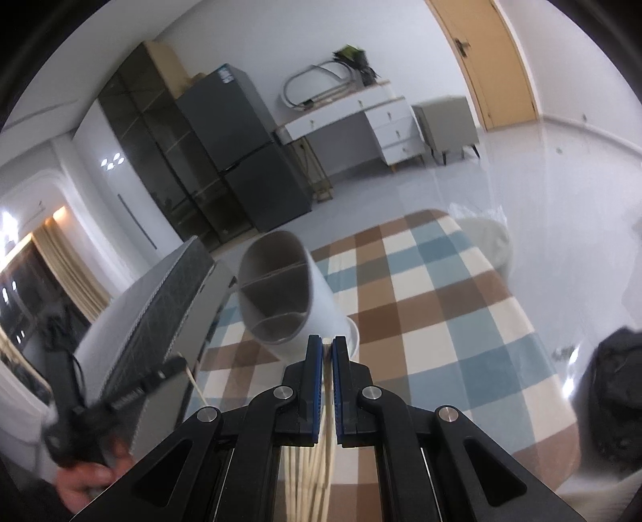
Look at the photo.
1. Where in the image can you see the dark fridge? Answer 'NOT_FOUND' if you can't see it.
[248, 152]
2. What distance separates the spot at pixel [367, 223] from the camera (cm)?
Approximately 137 centimetres.
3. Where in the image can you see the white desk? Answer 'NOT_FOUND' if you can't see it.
[341, 108]
